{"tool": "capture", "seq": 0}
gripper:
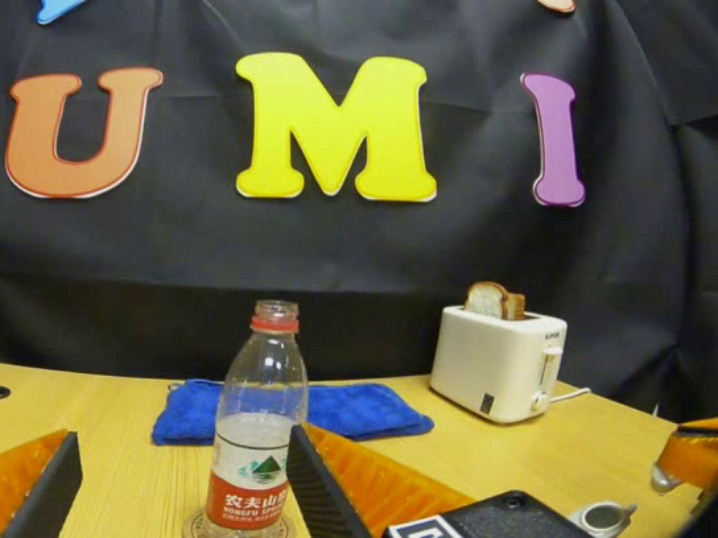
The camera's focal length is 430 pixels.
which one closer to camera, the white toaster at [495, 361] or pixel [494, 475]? Pixel [494, 475]
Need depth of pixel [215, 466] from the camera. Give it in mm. 233 millimetres
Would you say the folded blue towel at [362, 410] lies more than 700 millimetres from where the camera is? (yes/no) No
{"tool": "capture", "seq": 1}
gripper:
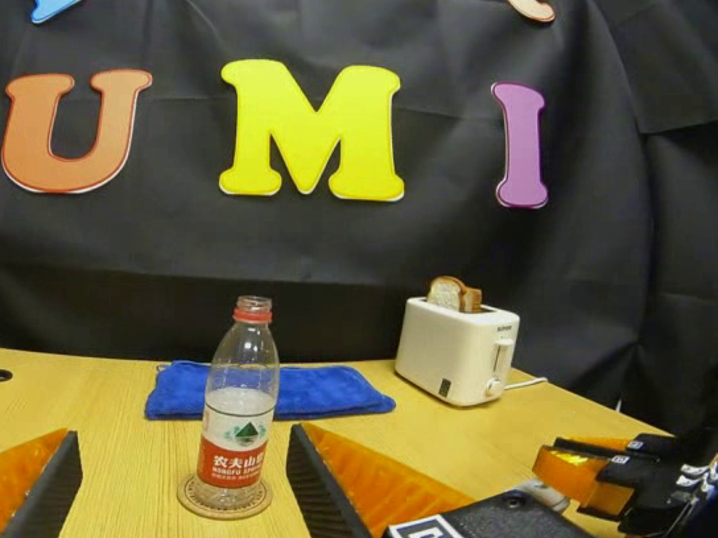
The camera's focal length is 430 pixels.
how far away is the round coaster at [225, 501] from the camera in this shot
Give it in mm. 287 millimetres
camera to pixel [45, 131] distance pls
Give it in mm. 522 millimetres
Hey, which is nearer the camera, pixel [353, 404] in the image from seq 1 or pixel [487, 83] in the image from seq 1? Pixel [353, 404] in the image from seq 1
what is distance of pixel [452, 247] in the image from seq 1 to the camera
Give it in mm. 756 millimetres
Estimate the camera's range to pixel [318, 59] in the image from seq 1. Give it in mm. 664 millimetres
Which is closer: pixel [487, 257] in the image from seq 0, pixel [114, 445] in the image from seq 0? Pixel [114, 445] in the image from seq 0
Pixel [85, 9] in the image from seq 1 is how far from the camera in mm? 539 millimetres
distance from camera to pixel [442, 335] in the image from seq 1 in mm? 614 millimetres
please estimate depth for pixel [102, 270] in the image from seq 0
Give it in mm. 517 millimetres
